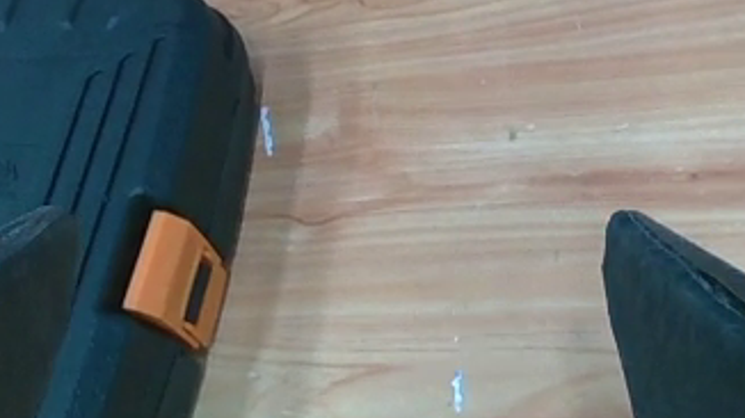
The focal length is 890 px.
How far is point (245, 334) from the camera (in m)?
0.345
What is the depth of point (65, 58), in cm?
35.1
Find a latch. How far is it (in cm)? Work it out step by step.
Pixel: (174, 279)
Edges: (164, 330), (198, 228)
Apparent size = sqrt((198 - 164)^2 + (330 - 228)^2) = 108 px
Actual size: about 3.7 cm
Distance from the camera = focal length * actual size / apparent size = 890 * 3.7 / 108 = 30.5 cm
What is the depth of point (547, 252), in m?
0.330
